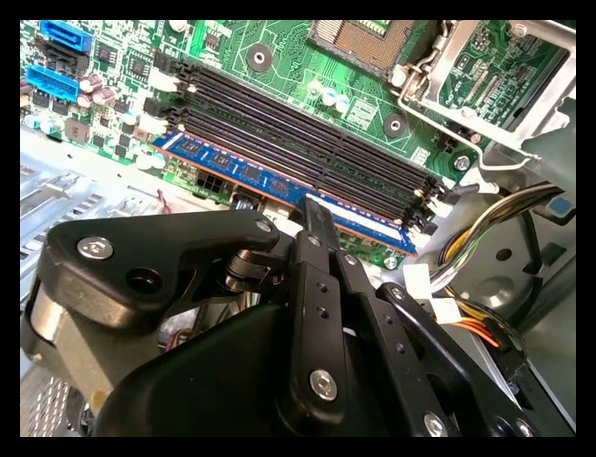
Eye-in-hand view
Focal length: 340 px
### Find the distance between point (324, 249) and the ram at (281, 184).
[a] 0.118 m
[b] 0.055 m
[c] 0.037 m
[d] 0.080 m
[b]

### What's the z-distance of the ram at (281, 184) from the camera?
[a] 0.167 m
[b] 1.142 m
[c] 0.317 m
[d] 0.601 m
[a]

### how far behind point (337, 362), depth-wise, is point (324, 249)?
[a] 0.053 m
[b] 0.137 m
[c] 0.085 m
[a]

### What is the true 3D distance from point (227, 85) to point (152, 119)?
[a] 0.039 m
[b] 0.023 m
[a]

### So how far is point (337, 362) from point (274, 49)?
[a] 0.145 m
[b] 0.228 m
[a]

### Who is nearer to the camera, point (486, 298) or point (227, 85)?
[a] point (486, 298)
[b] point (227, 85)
[b]

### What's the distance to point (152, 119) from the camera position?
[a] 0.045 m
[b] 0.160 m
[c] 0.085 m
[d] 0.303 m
[b]

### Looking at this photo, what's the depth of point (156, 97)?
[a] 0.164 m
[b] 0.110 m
[a]

